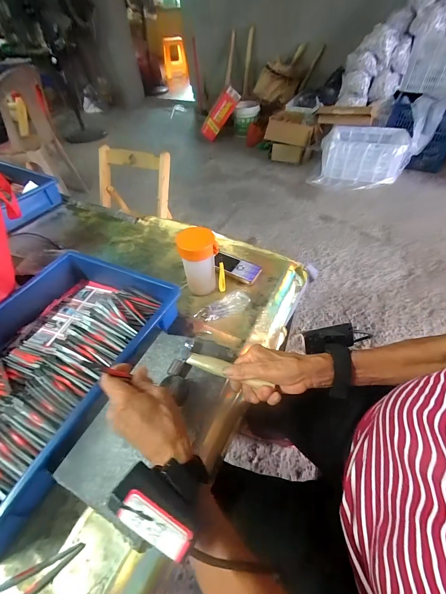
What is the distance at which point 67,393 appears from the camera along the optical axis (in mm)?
397

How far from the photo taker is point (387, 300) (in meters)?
1.217

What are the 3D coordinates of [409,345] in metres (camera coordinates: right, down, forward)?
(0.228, 0.059, 0.325)

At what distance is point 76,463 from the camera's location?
12.69 inches

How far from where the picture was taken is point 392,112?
1.940 meters

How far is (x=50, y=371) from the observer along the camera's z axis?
40.7 centimetres

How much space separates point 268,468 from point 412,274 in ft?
3.757

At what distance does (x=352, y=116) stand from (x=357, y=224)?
96.1cm

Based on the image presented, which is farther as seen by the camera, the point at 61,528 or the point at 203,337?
the point at 203,337

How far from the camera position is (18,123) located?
4.974 ft

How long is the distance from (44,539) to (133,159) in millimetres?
1240

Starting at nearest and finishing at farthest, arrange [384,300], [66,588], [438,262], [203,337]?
[66,588] → [203,337] → [384,300] → [438,262]

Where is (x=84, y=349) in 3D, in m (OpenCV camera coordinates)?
(-0.223, 0.085, 0.431)

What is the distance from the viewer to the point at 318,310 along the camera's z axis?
47.49 inches

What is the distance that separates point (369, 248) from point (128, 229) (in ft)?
4.218

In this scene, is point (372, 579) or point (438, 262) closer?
point (372, 579)

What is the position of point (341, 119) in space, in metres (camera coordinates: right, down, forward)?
(0.868, -1.296, 1.952)

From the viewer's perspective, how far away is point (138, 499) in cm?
19.7

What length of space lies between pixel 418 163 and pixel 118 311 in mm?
2366

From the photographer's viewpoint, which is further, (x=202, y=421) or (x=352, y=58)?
(x=352, y=58)

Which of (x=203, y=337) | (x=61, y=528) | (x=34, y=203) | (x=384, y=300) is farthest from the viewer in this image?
(x=384, y=300)

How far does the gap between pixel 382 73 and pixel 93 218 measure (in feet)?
7.575

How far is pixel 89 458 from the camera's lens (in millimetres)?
324
